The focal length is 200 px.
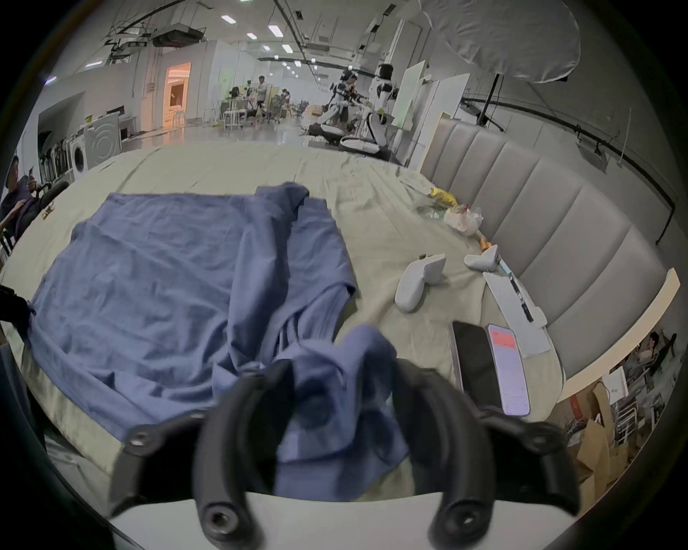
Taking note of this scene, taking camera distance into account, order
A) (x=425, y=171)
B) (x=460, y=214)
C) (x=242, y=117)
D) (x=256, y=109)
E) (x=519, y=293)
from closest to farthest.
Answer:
(x=519, y=293)
(x=460, y=214)
(x=425, y=171)
(x=242, y=117)
(x=256, y=109)

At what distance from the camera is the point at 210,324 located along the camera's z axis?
186mm

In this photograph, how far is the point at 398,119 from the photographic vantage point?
277.8cm

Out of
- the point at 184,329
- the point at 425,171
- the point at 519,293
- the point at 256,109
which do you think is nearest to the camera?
the point at 184,329

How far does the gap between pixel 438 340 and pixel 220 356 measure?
0.27 meters

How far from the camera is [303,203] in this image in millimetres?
393

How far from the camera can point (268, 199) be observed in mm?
336

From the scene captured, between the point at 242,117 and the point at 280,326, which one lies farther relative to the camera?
the point at 242,117

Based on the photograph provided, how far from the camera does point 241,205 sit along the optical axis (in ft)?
1.13

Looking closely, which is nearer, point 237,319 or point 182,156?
point 237,319

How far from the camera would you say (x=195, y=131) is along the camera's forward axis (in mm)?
3224

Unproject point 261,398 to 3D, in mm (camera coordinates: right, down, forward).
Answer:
(-35, 51, 70)

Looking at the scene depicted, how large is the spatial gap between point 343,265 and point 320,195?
0.833ft

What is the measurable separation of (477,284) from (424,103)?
12.230 ft

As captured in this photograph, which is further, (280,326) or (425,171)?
(425,171)

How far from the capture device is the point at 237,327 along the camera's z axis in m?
0.18

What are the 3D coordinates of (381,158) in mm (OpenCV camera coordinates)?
(503, -1591, 2447)

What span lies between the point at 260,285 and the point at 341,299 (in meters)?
0.10

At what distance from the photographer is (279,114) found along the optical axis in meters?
4.59

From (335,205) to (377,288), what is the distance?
0.781 ft

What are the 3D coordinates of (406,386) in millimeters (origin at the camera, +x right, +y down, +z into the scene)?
(31, 55, 88)

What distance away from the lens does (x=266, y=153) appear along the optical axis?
637 mm

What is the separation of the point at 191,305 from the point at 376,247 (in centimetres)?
30.1
